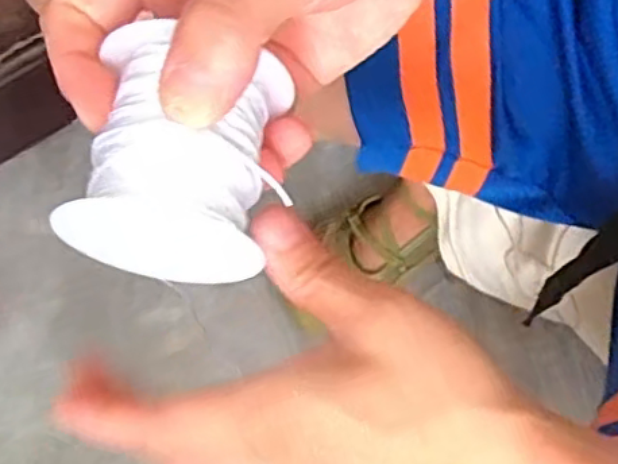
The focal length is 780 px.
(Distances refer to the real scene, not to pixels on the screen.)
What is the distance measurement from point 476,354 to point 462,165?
226mm

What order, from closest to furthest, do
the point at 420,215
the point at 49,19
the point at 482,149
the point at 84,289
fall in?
the point at 49,19
the point at 482,149
the point at 420,215
the point at 84,289

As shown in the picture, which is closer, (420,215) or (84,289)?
(420,215)

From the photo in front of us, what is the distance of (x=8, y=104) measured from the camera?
697mm

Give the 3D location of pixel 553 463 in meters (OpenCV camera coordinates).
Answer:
(0.073, 0.069, 0.234)

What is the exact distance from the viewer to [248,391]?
244mm

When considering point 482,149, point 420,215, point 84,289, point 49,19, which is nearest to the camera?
point 49,19

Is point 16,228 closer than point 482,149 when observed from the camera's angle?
No

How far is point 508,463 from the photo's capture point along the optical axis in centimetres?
23.9

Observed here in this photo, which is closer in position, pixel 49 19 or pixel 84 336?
pixel 49 19

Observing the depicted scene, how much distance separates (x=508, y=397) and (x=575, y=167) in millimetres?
197

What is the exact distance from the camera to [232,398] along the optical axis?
244 millimetres

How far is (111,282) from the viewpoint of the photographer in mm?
722

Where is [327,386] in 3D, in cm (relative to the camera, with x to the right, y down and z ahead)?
(0.6, 4.7, 23.9)

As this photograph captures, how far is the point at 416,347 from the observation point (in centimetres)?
24.1

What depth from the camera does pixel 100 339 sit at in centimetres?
70.2

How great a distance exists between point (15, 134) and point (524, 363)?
51.2cm

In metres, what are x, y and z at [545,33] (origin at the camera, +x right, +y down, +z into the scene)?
(0.114, -0.096, 0.372)

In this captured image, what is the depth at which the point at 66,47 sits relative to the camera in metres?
0.226

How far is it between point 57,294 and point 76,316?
0.093 feet

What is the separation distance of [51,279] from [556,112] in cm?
50.3

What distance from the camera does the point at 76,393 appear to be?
10.49 inches
